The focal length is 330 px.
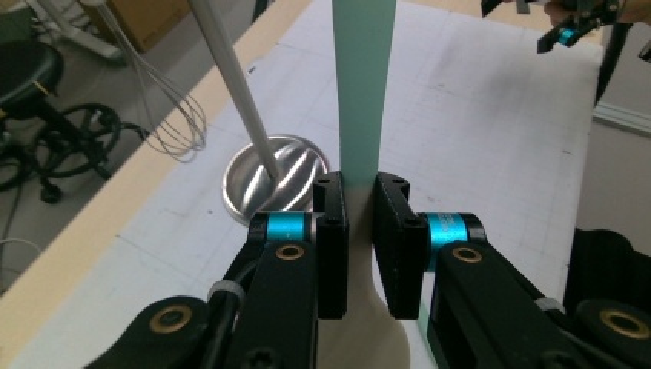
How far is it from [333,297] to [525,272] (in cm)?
36.9

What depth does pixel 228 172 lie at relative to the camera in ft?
1.484

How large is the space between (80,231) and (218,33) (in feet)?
1.196

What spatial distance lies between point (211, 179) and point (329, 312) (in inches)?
16.16

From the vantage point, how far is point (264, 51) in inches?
23.16

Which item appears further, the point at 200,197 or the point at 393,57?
the point at 393,57

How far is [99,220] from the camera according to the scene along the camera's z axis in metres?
0.452

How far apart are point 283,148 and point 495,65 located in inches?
14.21

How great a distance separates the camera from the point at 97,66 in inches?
60.75

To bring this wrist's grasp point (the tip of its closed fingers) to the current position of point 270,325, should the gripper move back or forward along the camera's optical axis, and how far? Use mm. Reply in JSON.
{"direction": "back", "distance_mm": 63}

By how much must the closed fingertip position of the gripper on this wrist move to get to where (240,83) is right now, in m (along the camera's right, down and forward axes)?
(-0.086, -0.096, 0.182)

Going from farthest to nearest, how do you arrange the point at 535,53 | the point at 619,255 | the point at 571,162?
the point at 535,53, the point at 619,255, the point at 571,162

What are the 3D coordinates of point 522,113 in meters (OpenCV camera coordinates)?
(0.283, -0.102, 0.476)

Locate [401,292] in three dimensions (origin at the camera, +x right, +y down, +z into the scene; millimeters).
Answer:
(18, 26, 80)

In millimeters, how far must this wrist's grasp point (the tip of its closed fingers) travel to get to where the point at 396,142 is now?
369

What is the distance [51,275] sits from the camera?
16.37 inches

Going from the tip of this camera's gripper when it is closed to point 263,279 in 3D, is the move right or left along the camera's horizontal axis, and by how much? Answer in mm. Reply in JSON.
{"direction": "left", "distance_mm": 21}

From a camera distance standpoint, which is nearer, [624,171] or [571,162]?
[571,162]

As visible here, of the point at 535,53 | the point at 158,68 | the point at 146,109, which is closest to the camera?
the point at 535,53

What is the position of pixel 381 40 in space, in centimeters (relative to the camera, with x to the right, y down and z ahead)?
(1.3, -3.4, 7.8)

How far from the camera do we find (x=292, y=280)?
2.39 inches

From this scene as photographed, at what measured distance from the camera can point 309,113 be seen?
50.3 centimetres

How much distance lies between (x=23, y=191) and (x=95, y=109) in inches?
15.65

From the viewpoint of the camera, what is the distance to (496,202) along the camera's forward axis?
41.1cm

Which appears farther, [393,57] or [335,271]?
[393,57]

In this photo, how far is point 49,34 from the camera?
5.480ft

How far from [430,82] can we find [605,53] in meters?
0.266
